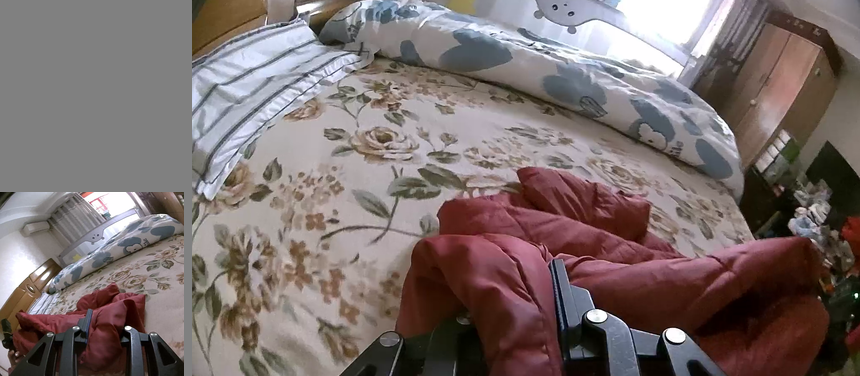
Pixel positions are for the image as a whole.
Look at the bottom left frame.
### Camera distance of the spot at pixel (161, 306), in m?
0.22 m

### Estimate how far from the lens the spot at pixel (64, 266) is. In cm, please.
176 cm

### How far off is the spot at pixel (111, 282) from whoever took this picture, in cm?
54 cm

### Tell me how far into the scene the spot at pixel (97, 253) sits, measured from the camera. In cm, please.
84 cm

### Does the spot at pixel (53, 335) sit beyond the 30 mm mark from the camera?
yes

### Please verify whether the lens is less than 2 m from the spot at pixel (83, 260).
yes

